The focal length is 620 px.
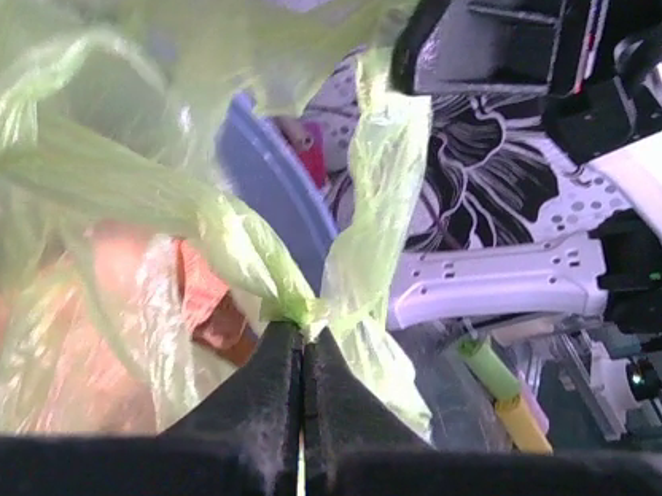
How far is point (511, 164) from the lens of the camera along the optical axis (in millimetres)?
827

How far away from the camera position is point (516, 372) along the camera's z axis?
1111mm

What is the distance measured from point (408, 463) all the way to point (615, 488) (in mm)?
11

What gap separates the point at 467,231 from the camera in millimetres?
906

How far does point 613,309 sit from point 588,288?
0.031 m

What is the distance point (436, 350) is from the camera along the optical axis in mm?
954

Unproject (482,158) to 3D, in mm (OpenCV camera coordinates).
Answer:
(202, -119, 839)

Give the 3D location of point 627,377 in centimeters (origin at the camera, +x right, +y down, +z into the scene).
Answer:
(68.9, 30.2, 145.1)

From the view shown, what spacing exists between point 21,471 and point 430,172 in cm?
86.7

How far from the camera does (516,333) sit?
110.5 centimetres

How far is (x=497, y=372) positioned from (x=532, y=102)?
46.4cm

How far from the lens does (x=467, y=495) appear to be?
0.033 meters

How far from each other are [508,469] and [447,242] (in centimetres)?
90.8

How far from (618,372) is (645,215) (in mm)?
1168

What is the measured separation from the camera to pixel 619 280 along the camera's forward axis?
1.633ft

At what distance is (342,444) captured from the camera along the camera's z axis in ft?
0.249

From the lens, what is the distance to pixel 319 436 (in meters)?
0.081

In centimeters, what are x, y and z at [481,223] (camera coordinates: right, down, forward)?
(21.3, -3.4, 89.0)
